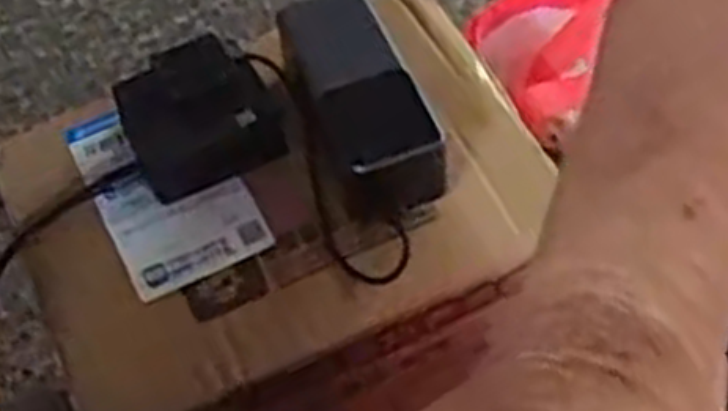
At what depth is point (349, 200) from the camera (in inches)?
25.37

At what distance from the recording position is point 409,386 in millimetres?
696

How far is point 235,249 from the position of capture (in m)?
0.66

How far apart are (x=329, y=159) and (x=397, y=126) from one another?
0.04 meters

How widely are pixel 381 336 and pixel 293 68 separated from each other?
16.0 centimetres

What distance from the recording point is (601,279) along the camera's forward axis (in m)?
0.23

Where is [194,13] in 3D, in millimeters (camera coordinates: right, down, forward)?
(-156, -176, 1124)

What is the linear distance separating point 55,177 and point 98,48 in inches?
16.86

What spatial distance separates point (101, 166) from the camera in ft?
2.30

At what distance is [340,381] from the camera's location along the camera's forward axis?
0.66 meters

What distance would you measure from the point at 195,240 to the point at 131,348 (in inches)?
2.70

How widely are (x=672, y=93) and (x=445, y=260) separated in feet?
1.25

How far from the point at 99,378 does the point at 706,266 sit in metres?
0.44

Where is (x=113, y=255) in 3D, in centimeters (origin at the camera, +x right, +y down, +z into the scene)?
(-13.2, 2.6, 65.9)

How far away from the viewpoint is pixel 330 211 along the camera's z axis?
644mm

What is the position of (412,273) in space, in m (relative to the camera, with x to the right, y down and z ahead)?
(0.025, 0.034, 0.642)

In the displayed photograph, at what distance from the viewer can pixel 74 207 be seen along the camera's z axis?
0.67 metres

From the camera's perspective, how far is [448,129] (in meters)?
0.64
